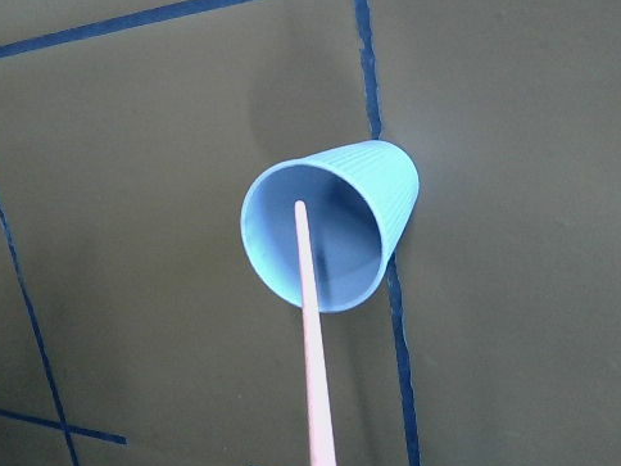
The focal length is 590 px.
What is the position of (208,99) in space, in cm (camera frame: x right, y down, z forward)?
(-7.4, -9.7, 42.6)

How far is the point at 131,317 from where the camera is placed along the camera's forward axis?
54.0 cm

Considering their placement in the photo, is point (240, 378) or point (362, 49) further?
point (240, 378)

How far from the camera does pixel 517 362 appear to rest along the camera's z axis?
39.5 cm

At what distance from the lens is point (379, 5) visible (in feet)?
1.16

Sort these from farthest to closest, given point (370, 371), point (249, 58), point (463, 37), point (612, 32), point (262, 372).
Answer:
point (262, 372) > point (370, 371) > point (249, 58) > point (463, 37) > point (612, 32)

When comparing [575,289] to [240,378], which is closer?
[575,289]

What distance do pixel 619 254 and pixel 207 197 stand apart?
0.28m

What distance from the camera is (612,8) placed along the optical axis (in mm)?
307

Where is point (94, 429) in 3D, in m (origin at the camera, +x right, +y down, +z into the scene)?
(-0.229, 0.208, 0.623)

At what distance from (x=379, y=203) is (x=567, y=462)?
0.24 m

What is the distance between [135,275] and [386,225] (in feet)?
0.99

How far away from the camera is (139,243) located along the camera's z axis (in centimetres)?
50.3

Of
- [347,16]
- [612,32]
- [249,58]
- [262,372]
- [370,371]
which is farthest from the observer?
[262,372]

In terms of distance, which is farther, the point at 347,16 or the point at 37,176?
the point at 37,176

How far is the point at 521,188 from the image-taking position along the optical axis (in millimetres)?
356

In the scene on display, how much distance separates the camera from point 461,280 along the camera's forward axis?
0.39 meters

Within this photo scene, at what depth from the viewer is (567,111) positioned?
33.2 cm

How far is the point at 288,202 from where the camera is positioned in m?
0.34

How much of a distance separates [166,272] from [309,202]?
194 millimetres

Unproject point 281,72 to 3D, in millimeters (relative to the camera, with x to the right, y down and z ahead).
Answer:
(-19, -108, 394)

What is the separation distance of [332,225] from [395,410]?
0.16 metres

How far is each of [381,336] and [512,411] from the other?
0.10m
